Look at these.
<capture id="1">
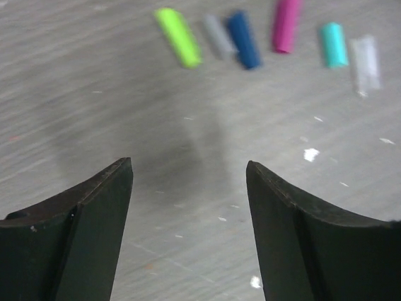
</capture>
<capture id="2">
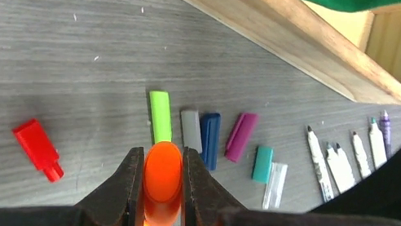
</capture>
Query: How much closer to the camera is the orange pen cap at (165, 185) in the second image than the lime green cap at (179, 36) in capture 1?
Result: 68 millimetres
